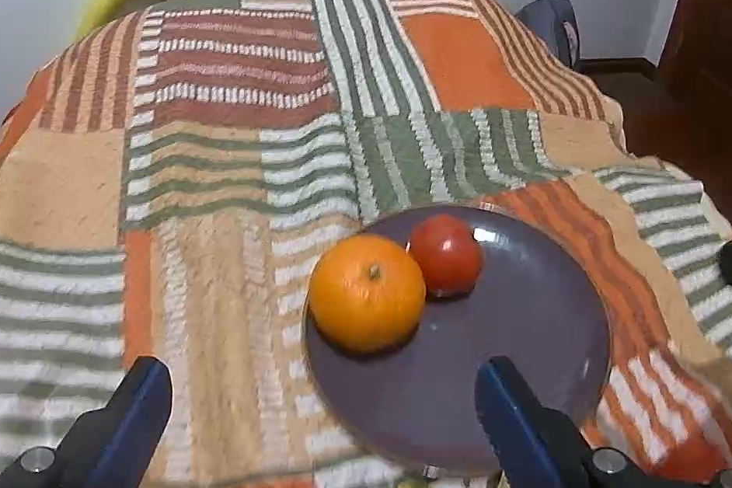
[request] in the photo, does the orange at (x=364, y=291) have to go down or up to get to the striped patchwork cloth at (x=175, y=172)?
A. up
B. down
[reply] A
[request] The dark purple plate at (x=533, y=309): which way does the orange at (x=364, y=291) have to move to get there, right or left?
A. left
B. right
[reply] B
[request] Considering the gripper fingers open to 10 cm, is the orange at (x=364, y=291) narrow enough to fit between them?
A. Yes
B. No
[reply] A
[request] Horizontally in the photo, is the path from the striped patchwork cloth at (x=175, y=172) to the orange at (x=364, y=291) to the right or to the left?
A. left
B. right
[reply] B
